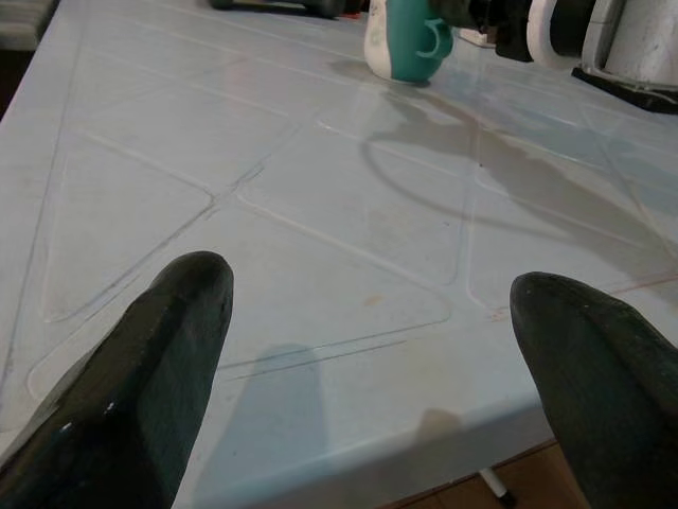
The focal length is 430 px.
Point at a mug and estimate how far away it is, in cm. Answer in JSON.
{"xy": [408, 41], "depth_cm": 36.8}
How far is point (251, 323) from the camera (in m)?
0.144
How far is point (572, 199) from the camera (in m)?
0.269
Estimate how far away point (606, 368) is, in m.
0.069
